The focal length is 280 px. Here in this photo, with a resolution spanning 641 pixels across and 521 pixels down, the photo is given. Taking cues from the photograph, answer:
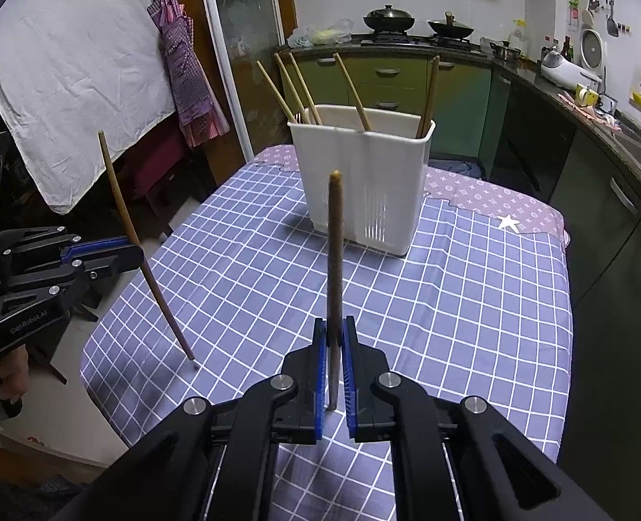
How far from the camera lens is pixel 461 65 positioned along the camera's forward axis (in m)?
1.128

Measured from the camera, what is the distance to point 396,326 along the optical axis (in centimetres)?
27.3

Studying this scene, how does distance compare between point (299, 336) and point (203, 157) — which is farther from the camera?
point (203, 157)

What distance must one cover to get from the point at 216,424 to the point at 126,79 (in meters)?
1.257

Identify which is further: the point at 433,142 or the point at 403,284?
the point at 433,142

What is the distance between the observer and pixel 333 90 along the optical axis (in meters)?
1.451

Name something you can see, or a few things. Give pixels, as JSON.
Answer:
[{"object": "lighter brown wooden chopstick", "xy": [334, 270]}]

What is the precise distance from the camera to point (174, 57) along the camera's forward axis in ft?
2.695

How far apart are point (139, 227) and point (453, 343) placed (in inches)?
77.70

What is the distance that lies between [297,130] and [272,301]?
0.189 m

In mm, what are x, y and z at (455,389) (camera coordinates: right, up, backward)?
(127, -123, -221)

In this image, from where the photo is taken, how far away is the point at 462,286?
0.292 meters

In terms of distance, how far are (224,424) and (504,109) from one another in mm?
1620

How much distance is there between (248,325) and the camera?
297mm

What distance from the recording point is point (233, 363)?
0.269 meters

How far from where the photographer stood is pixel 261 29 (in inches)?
44.79

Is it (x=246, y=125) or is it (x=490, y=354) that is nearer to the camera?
(x=490, y=354)

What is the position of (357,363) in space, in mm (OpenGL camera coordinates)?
(12, -35, -90)
